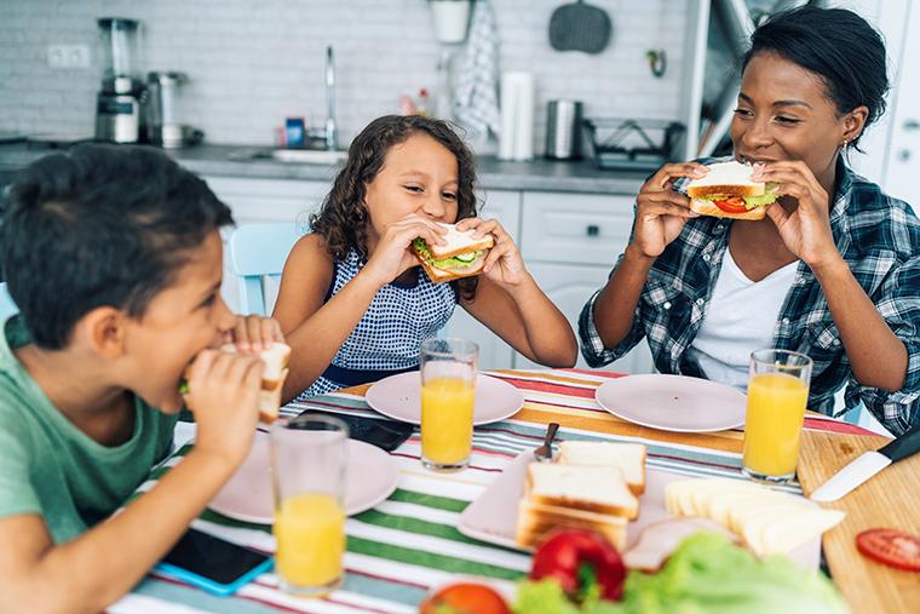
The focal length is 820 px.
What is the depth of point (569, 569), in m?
0.67
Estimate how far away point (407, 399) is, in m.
1.34
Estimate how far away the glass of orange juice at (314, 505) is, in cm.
80.5
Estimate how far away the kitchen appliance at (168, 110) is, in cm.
350.2
